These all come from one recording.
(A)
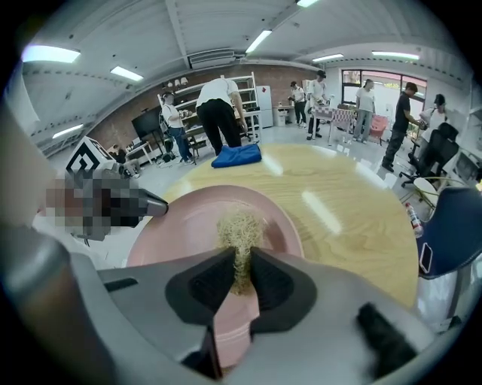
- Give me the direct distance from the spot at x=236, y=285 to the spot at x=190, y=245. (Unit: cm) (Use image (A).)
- About 11 cm.
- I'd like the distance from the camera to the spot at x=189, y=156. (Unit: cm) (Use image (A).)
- About 251 cm.
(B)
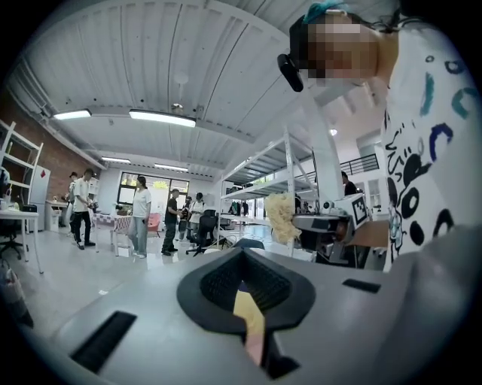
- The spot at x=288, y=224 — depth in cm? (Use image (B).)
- About 20 cm.
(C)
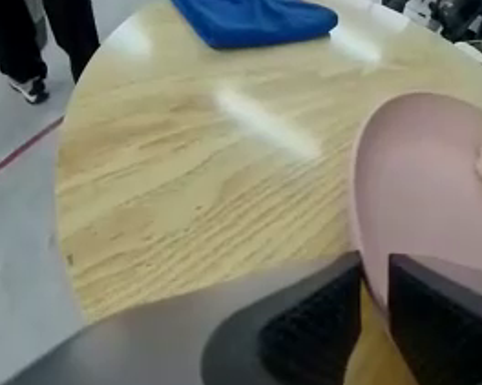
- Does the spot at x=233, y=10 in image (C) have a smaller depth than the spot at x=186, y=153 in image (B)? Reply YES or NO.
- YES.
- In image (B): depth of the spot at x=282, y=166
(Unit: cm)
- About 184 cm.
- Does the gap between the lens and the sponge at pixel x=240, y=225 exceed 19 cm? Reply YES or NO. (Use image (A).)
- NO.
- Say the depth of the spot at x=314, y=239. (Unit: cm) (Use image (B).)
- About 23 cm.
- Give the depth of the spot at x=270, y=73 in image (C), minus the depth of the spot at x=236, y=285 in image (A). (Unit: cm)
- 11 cm.
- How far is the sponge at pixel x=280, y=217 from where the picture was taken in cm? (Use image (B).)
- About 19 cm.
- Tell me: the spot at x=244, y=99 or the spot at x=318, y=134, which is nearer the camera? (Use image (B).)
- The spot at x=318, y=134.
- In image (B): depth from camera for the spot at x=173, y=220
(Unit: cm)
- About 255 cm.
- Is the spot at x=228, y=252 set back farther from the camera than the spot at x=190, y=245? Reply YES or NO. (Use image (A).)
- NO.
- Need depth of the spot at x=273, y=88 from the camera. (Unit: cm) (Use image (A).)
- About 337 cm.
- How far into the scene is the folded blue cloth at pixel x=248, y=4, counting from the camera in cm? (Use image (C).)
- About 24 cm.
